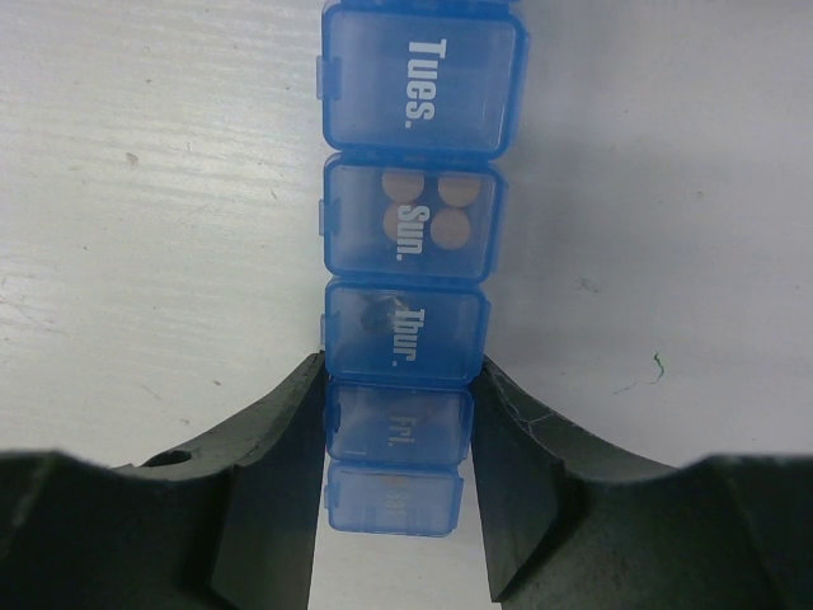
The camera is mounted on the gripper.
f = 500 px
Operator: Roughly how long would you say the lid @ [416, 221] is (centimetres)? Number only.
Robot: 3.9
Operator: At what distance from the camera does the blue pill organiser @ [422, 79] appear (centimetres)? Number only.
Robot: 9.5
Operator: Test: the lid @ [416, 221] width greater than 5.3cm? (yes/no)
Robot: no
